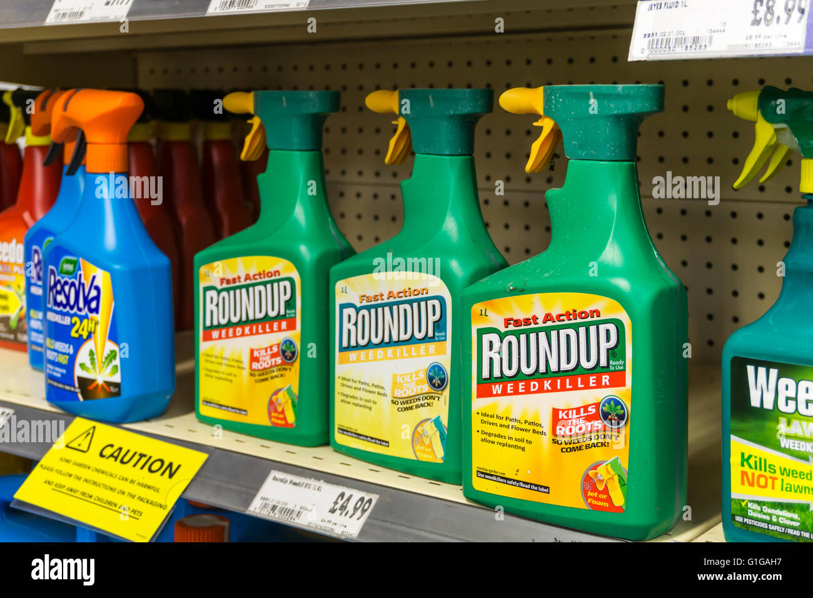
Prompt: What's the overall length of the roundup bottle located at (580, 338), in cm?
Response: I'd say 27.3 cm.

Prompt: I'm curious how long the blue spray bottle located at (106, 280) is. Measure in cm.
Response: Estimated 25.4 cm.

Prompt: Am I right that the roundup bottle located at (580, 338) is wider than 10 cm? Answer yes or no.
Response: Yes.

Prompt: Test: the blue spray bottle located at (106, 280) width greater than 5 cm? Answer yes or no.
Response: Yes.

Prompt: How far off is the roundup bottle located at (580, 338) from the spray nozzle located at (586, 119), in cm?
Response: approx 13.6 cm

Prompt: Tell me the distance between the camera and the blue spray bottle located at (106, 280). Measure in cm.
Response: Around 104.1 cm.

